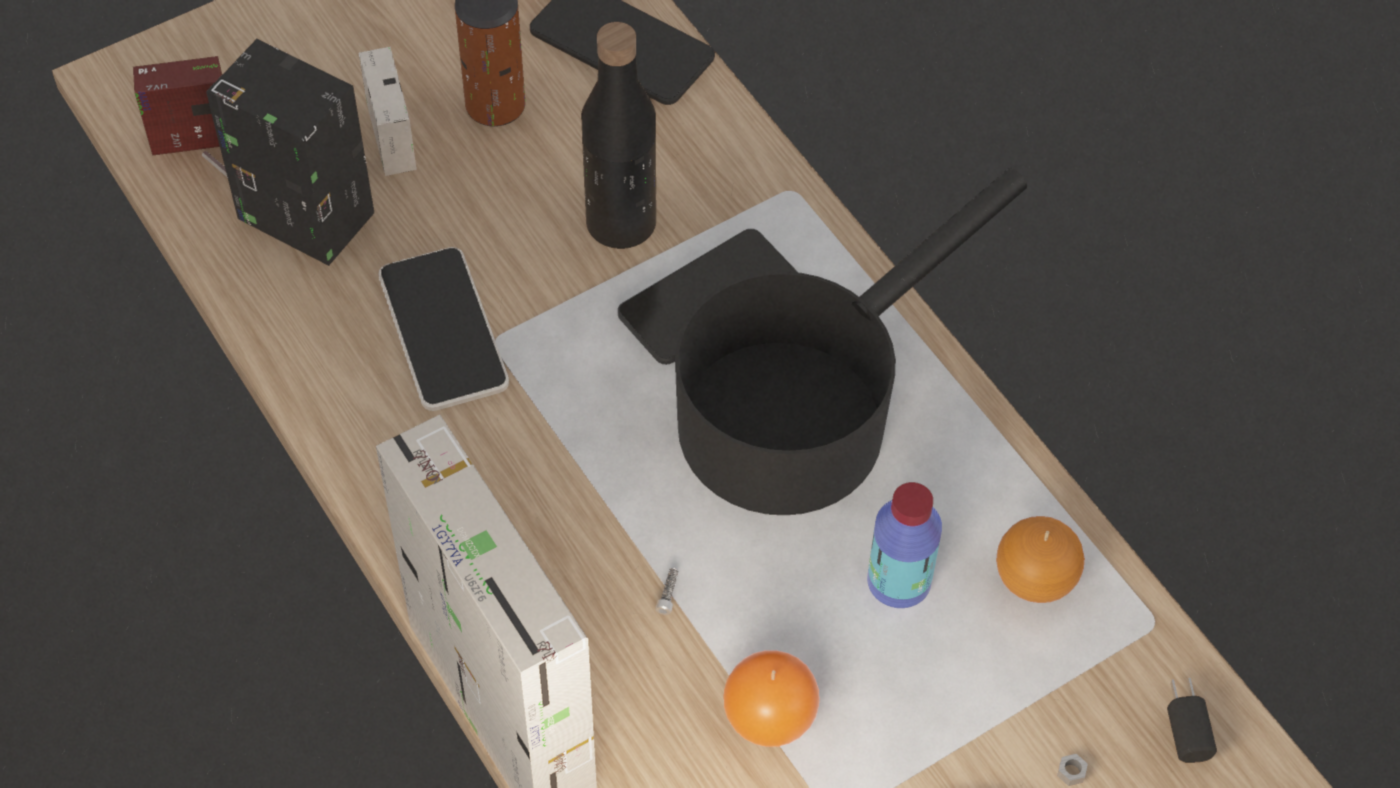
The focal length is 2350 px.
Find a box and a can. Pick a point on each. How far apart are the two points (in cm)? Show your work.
Box: pixel (387, 111), depth ≈ 197.6 cm
Can: pixel (491, 60), depth ≈ 198.1 cm
Gap in the image plane ≈ 9.7 cm
Depth gap = 198.1 − 197.6 = 0.5 cm
Straight-line distance = √(gap in the image plane² + depth gap²) = √(9.7² + 0.5²) = 9.7 cm
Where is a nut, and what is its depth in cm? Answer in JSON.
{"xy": [1074, 762], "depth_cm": 172.5}
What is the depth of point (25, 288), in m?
3.08
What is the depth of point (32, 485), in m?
2.92
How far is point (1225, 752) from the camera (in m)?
1.74
